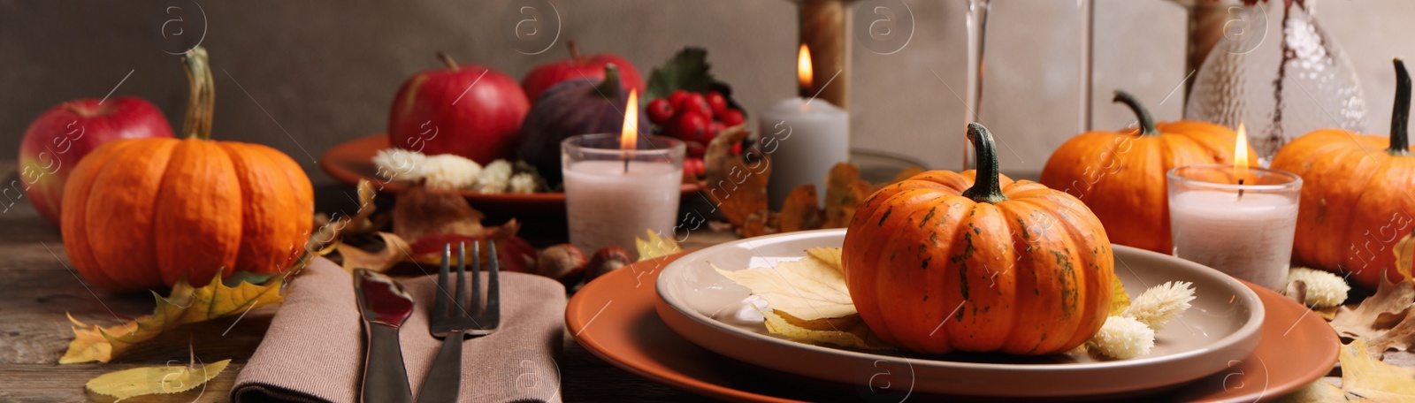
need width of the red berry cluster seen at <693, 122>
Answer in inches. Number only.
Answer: 1.9
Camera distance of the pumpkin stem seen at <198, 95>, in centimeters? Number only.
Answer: 65.9
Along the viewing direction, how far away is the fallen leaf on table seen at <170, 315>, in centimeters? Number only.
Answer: 56.1
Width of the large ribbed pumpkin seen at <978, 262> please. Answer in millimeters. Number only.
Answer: 87
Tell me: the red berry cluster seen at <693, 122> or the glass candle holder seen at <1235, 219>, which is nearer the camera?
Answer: glass candle holder
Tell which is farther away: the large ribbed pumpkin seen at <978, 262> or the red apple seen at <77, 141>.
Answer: red apple
